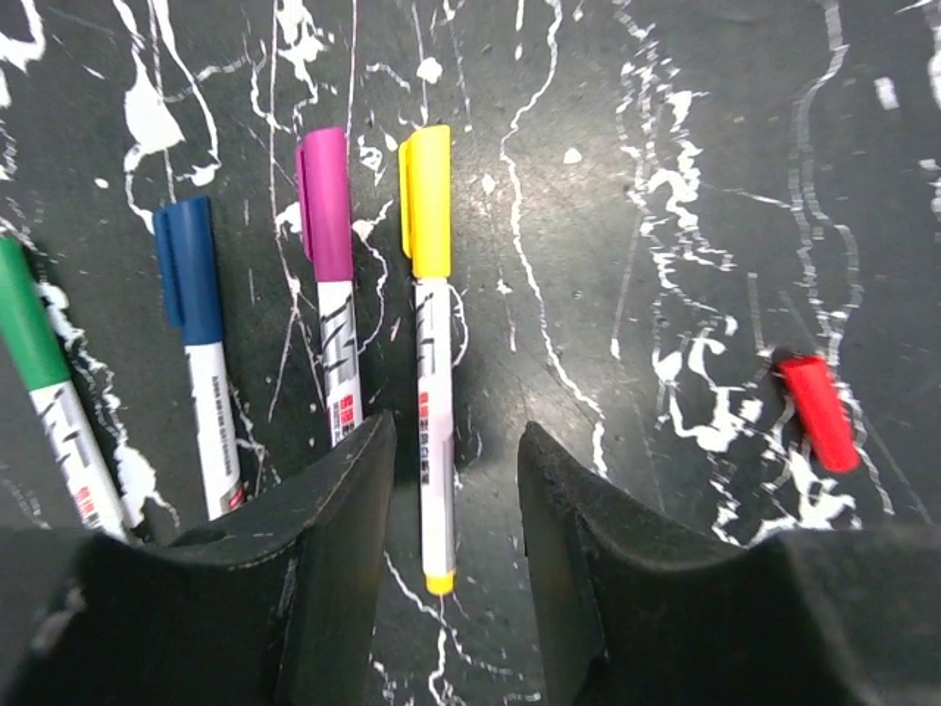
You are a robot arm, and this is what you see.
Prompt: Would the red cap seen at column 809, row 381 make it through a 3 cm-wide passage?
(a) No
(b) Yes
Response: (b)

Prompt: Which of the two, the blue-capped pen seen at column 181, row 224 or the red cap seen at column 809, row 381, is further from the camera?
(a) the blue-capped pen
(b) the red cap
Response: (b)

Prompt: Estimate, in the real 3D scene, the distance from the yellow pen seen at column 422, row 153 to the green-capped pen seen at column 37, row 356.
(a) 12 cm
(b) 6 cm
Response: (a)

